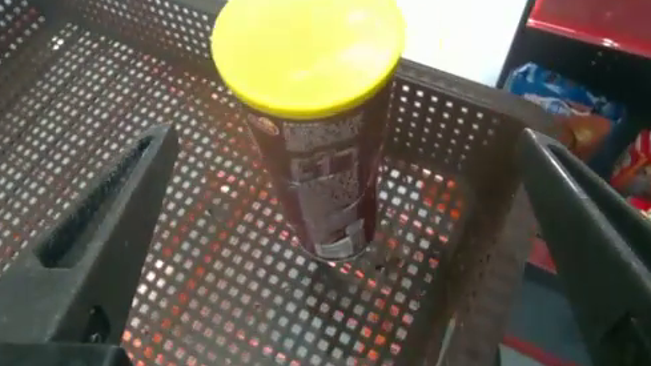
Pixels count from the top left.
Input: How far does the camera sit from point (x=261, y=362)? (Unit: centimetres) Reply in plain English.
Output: Depth: 31.8 cm.
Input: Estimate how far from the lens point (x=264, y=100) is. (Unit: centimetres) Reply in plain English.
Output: Somewhere near 16.3 cm.
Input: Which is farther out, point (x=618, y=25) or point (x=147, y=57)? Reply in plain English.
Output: Point (x=147, y=57) is deeper.
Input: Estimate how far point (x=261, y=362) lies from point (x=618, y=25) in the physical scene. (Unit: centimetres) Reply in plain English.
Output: 32.9 cm
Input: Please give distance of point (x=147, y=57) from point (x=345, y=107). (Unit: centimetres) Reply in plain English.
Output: They're about 33.4 cm apart.
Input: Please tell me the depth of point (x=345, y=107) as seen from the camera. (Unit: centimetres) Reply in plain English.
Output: 16.4 cm from the camera.
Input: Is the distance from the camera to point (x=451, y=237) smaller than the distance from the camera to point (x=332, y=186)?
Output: no
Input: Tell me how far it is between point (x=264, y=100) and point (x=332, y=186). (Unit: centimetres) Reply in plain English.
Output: It's about 7.2 cm.
